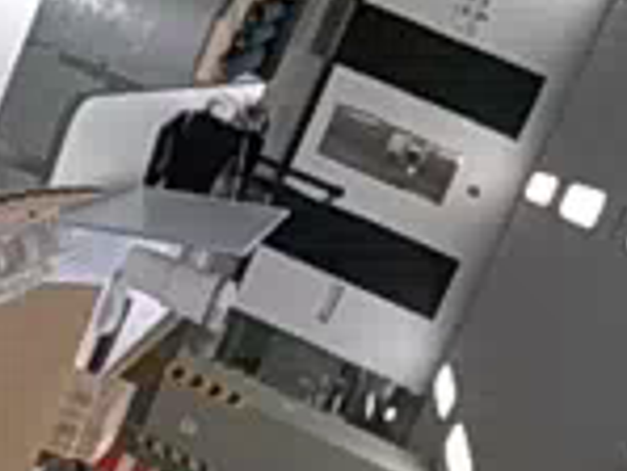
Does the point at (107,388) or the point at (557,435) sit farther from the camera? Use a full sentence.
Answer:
Between the point at (557,435) and the point at (107,388), the one that lies farther from the camera is the point at (557,435).
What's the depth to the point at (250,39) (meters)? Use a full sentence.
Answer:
The range from the camera to the point at (250,39) is 5.12 meters.
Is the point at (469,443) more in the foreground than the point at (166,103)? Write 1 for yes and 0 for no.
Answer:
0
